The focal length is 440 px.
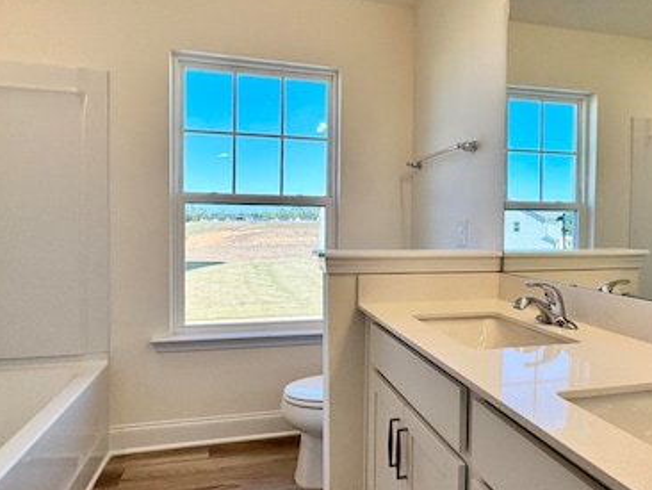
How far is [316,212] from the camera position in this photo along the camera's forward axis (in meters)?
2.53

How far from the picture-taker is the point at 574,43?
1.38 m

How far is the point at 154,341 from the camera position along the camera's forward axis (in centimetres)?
234

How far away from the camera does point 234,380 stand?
2422 mm

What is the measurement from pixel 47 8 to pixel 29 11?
0.08 metres

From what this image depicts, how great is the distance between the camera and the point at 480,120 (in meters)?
1.85

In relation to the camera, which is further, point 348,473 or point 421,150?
point 421,150

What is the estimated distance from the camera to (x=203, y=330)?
2.42 meters

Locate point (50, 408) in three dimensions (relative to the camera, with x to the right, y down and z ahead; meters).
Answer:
(-1.02, 0.61, 1.78)

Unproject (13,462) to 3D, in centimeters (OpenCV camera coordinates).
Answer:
(-90, 64, 140)

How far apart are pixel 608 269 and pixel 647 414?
60 cm

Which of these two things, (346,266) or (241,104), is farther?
(241,104)

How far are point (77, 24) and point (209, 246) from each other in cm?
123

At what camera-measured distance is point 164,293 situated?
2366mm

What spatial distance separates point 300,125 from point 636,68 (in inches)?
66.0

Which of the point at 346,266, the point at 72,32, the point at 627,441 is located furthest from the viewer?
the point at 72,32

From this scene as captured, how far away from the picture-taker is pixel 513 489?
0.71 meters

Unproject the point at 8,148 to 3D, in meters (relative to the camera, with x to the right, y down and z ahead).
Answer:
(-1.45, -0.45, 2.19)

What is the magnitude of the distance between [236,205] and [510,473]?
200cm

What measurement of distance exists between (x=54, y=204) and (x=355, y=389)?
5.59 feet

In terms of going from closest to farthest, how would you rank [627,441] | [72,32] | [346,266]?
[627,441]
[346,266]
[72,32]

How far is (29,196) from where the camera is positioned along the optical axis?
222 cm

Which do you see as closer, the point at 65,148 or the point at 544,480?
the point at 544,480
